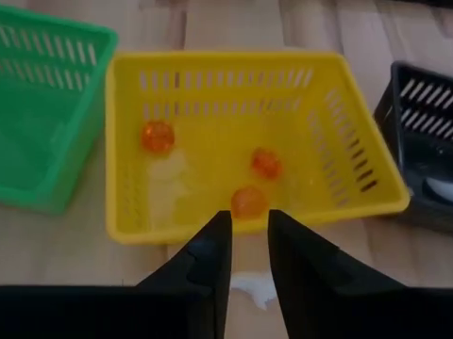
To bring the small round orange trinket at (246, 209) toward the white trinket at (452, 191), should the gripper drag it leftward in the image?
No
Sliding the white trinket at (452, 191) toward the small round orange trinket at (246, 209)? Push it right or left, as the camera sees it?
Left
